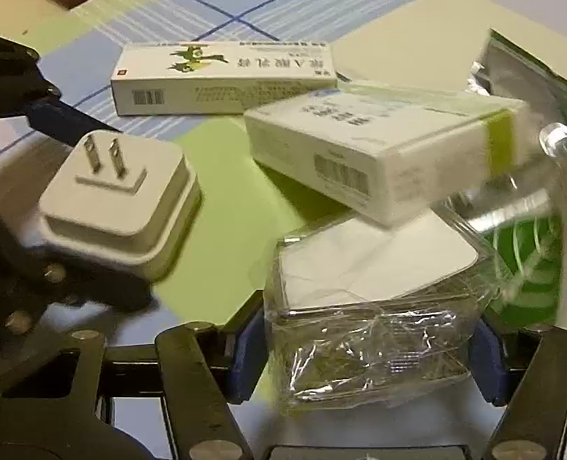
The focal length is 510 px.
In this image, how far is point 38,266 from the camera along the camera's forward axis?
15.9 cm

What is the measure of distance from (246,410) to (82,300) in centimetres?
7.1

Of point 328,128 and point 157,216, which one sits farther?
point 157,216

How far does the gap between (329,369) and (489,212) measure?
75mm

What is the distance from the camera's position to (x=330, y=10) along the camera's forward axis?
35.3 cm

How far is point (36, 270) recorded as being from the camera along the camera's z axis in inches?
6.20

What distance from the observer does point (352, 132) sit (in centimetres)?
16.0

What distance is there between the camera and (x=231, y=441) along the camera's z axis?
6.5cm

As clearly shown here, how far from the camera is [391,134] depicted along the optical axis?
5.88 inches

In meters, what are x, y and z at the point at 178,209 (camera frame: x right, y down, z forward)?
(-0.045, -0.008, 0.221)

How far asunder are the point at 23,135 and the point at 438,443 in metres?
0.265

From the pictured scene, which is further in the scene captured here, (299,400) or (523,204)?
(523,204)

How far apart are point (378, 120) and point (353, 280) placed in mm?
61

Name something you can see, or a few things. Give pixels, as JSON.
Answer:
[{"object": "clear box", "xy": [375, 298]}]

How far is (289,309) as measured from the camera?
5.01 inches

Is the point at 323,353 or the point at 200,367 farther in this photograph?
the point at 323,353

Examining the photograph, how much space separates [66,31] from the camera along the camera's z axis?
0.346 m

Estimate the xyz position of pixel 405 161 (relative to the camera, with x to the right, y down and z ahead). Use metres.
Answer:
(0.034, -0.019, 0.140)
